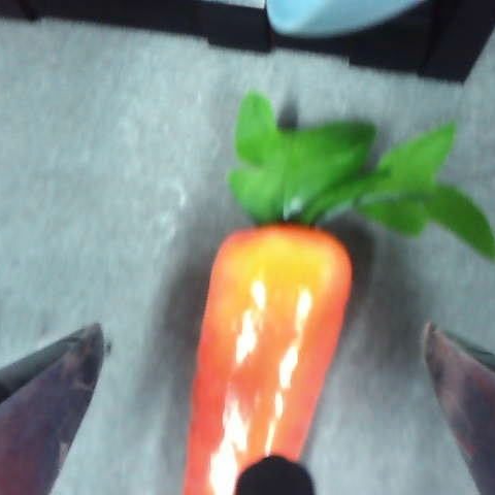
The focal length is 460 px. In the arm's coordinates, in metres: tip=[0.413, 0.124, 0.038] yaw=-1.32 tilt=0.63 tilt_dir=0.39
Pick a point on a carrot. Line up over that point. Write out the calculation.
Carrot: pixel (269, 352)
Going straight down, the gripper lands at: (266, 335)
Gap right in the picture ≈ 0.002 m
Gap up in the picture ≈ -0.005 m
Picture right, in the arm's axes = (cos(yaw), sin(yaw)) = (cos(-1.32), sin(-1.32)) = (0.248, -0.969)
Picture up, in the arm's axes = (-sin(yaw), cos(yaw)) = (0.969, 0.248)
Move = gap right · picture right + gap up · picture up = 0.002 · (0.248, -0.969) + (-0.005) · (0.969, 0.248) = (-0.004, -0.003) m
Goal = tip + move = (0.413, 0.124) + (-0.004, -0.003) = (0.409, 0.121) m
Length of the move = √((-0.004)² + (-0.003)²) = 0.005 m
Lined up before the move (within 0.02 m)? 0.005 < 0.02, so yes
